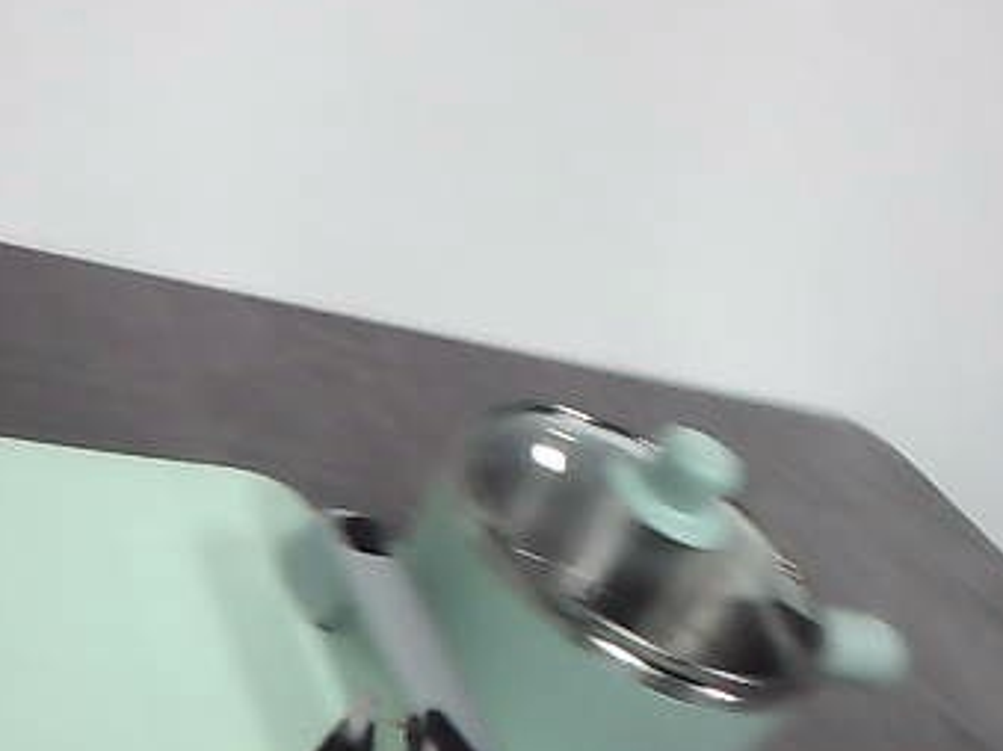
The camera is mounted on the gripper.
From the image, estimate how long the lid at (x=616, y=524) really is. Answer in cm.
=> Approx. 15.1 cm.
